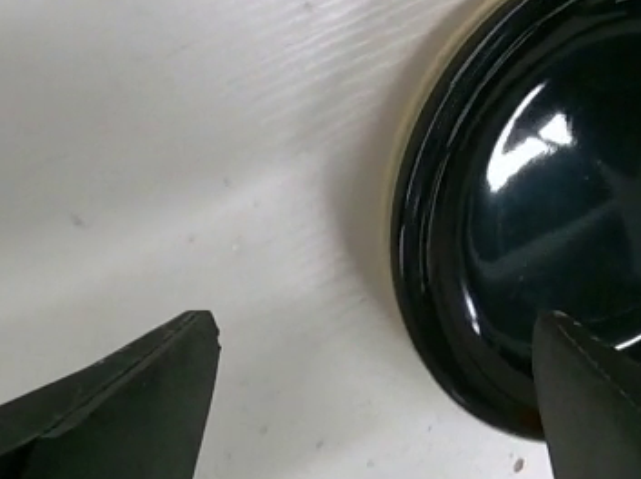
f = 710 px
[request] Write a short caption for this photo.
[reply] A robot gripper reaches toward a glossy dark dish on a pale surface.
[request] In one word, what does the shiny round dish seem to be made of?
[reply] Ceramic
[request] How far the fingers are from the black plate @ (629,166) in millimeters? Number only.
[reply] 110
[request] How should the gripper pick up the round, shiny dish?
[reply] Grip it gently by the rim and keep it level so it doesn't slip.
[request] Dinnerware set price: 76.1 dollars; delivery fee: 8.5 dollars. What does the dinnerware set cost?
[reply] 76.1 dollars
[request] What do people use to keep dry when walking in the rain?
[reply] An umbrella or raincoat
